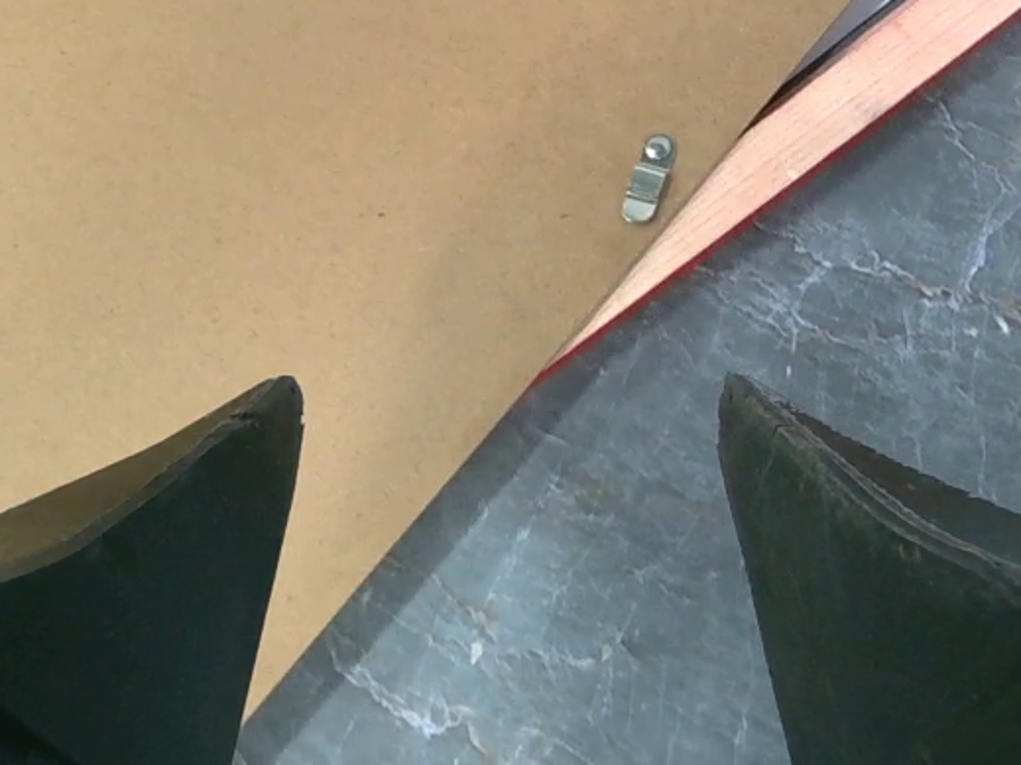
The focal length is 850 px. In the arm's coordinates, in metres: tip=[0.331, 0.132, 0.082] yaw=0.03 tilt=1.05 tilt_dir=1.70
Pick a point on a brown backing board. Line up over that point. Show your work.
Brown backing board: at (178, 107)
Going straight down, the gripper lands at: (561, 406)
Offset right in the image ~ -0.105 m
Offset up in the image ~ 0.084 m
Image right, in the arm's axes = (cos(yaw), sin(yaw)) = (cos(0.03), sin(0.03)) = (1.000, 0.030)
Image up, in the arm's axes = (-sin(yaw), cos(yaw)) = (-0.030, 1.000)
Move = offset right * image right + offset up * image up = -0.105 * (1.000, 0.030) + 0.084 * (-0.030, 1.000) = (-0.108, 0.081) m
Goal = tip + move = (0.331, 0.132) + (-0.108, 0.081) = (0.223, 0.213) m
Length of the move = sqrt((-0.108)**2 + 0.081**2) = 0.135 m
Lined up to begin with (within 0.02 m)? 0.135 >= 0.02, so no
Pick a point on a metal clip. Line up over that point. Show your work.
Metal clip: at (654, 166)
Going straight down, the gripper lands at: (561, 406)
Offset right in the image ~ 0.027 m
Offset up in the image ~ 0.057 m
Image right, in the arm's axes = (cos(yaw), sin(yaw)) = (cos(0.03), sin(0.03)) = (1.000, 0.030)
Image up, in the arm's axes = (-sin(yaw), cos(yaw)) = (-0.030, 1.000)
Move = offset right * image right + offset up * image up = 0.027 * (1.000, 0.030) + 0.057 * (-0.030, 1.000) = (0.025, 0.058) m
Goal = tip + move = (0.331, 0.132) + (0.025, 0.058) = (0.356, 0.190) m
Length of the move = sqrt(0.025**2 + 0.058**2) = 0.063 m
Lined up to begin with (within 0.02 m)? 0.063 >= 0.02, so no
